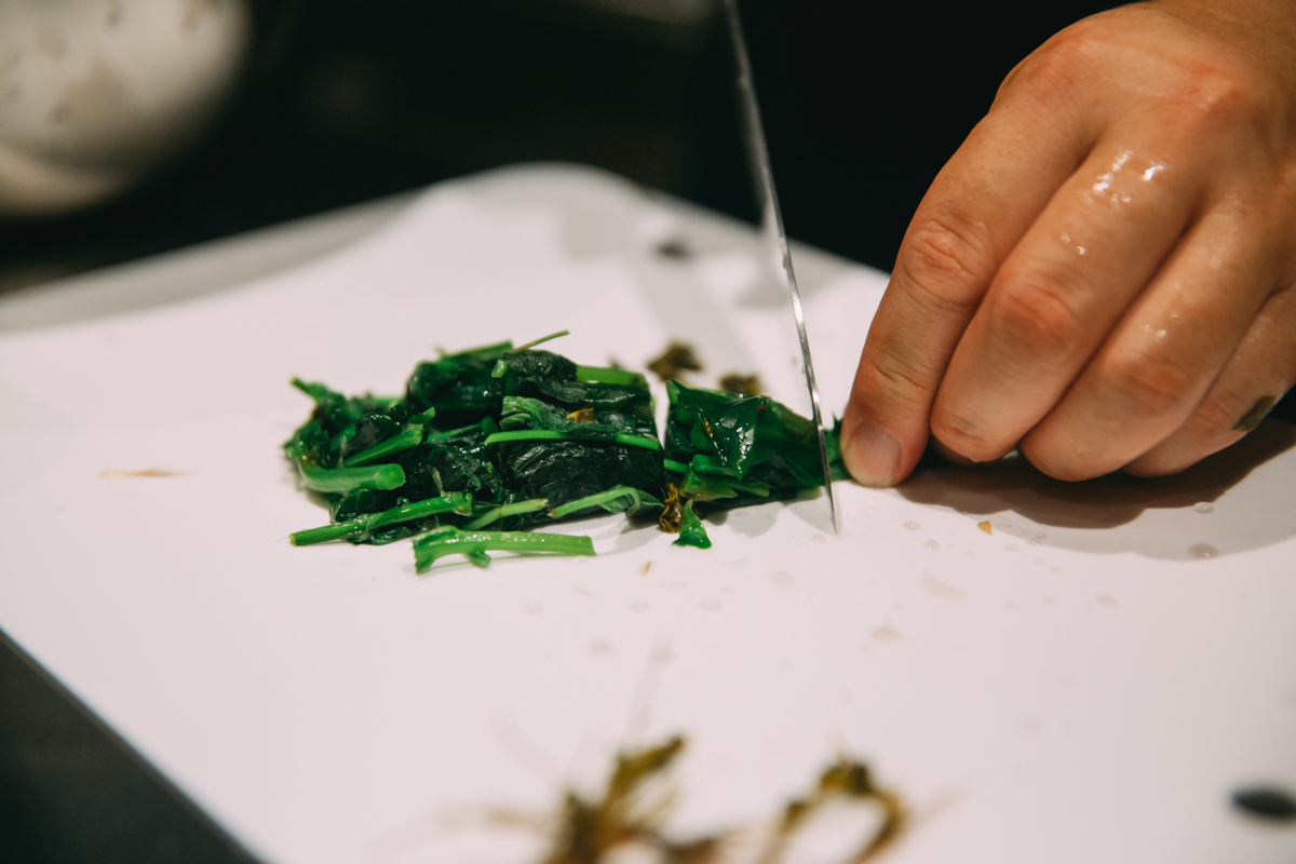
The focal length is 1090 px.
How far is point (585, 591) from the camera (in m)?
0.218
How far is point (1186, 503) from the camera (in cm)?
23.9
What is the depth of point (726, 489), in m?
0.239
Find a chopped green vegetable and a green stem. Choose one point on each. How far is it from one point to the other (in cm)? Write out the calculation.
Chopped green vegetable: pixel (537, 453), depth ~ 23.9 cm
Green stem: pixel (382, 518), depth ~ 23.2 cm
Difference across the image ~ 3.5 cm
Depth difference = 23.9 - 23.2 = 0.7 cm
Total distance = sqrt(difference across the image**2 + depth difference**2) = sqrt(3.5**2 + 0.7**2) = 3.6 cm
